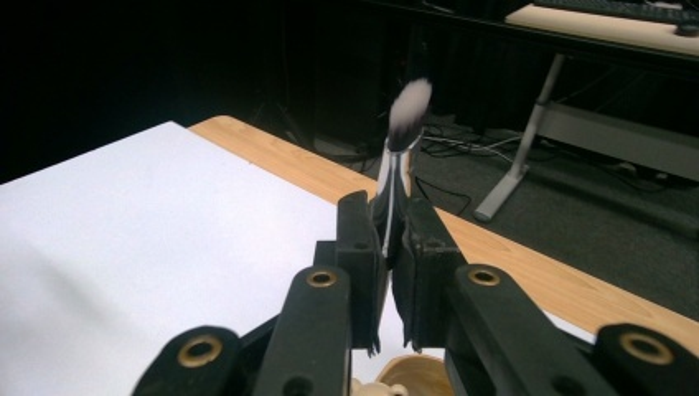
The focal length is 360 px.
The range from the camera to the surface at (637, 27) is 37 in.
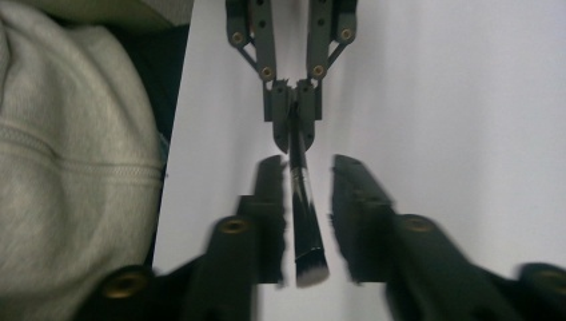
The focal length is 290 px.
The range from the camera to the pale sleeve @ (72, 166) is 11 in.
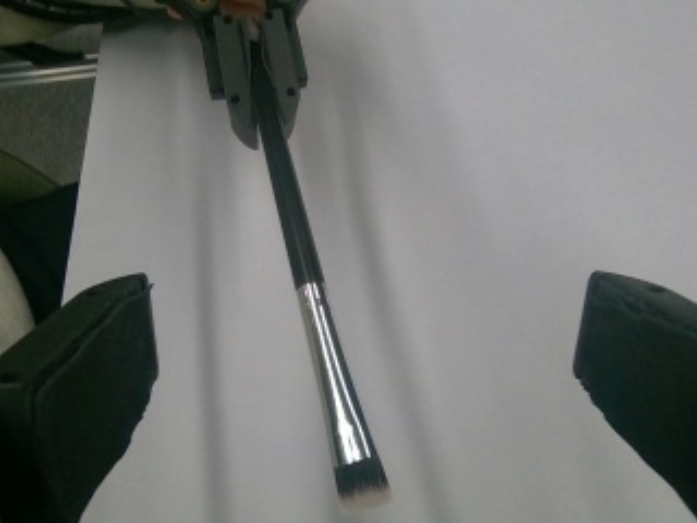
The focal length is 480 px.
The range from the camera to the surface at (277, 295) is 9 in.
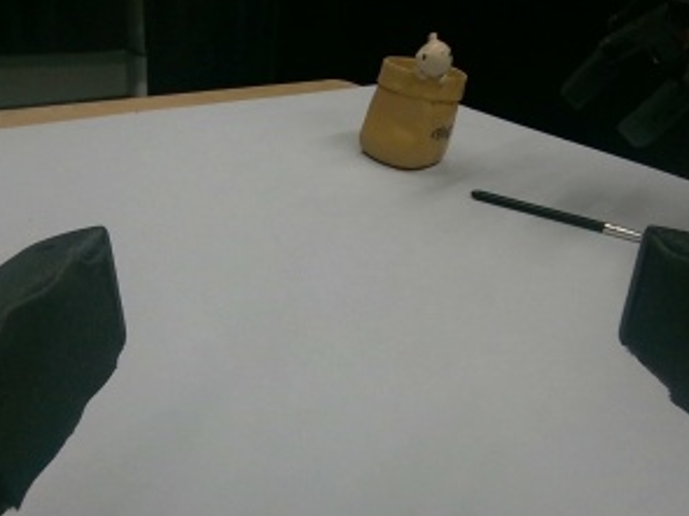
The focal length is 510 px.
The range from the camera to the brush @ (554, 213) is 16 in.
